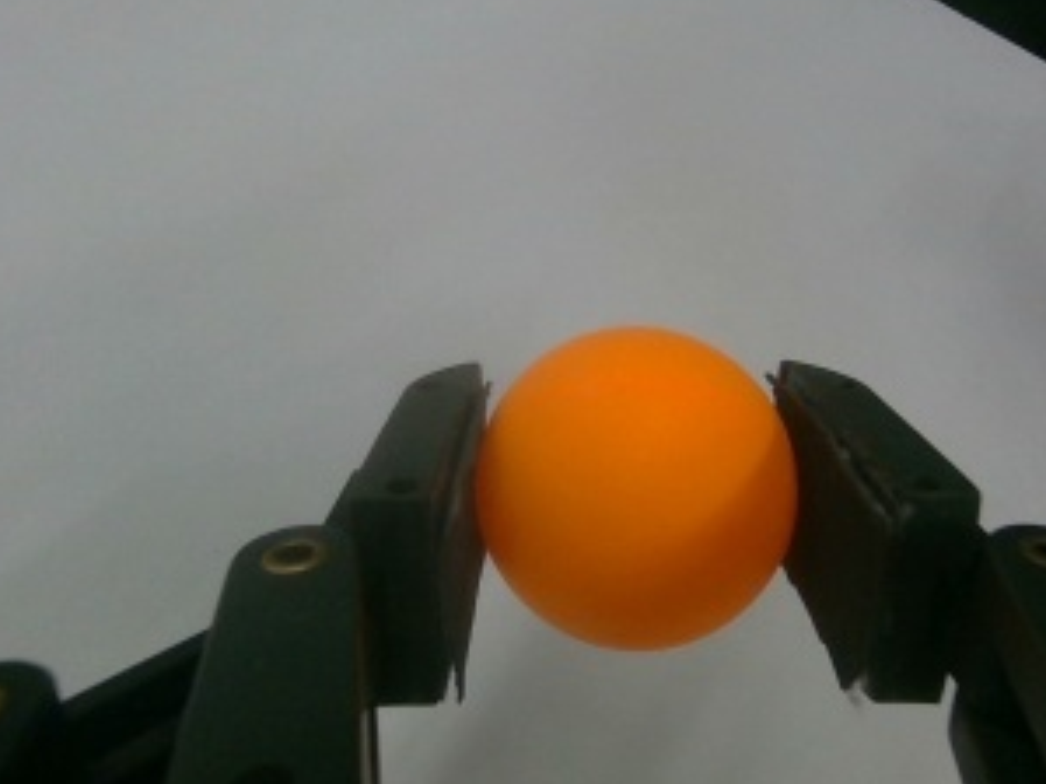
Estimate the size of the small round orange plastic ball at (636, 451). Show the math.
Actual span ≈ 3.3 cm
Edges: (636, 330), (636, 649)
Apparent span = 649 − 330 = 319 px
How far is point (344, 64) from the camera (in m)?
0.252
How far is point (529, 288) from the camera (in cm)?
21.6
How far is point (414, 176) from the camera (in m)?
0.230
